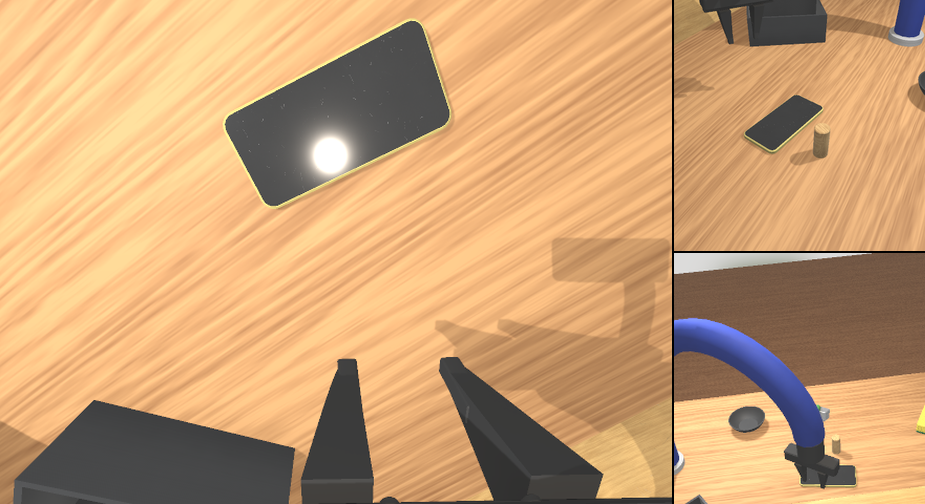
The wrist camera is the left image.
The phone located at column 340, row 116 is at a depth of 21 centimeters.
In the depth comparison of the spot at column 533, row 159 and the spot at column 609, row 423, the closer one is the spot at column 533, row 159.
The Euclidean distance from the phone located at column 340, row 116 to the spot at column 609, row 423 measures 40 centimeters.
The spot at column 93, row 444 lies at roughly 24 centimeters from the camera.
The spot at column 660, row 53 is at a depth of 21 centimeters.
The spot at column 652, row 57 lies at roughly 21 centimeters from the camera.
The distance separating the spot at column 652, row 57 and the spot at column 443, row 58 is roughly 15 centimeters.
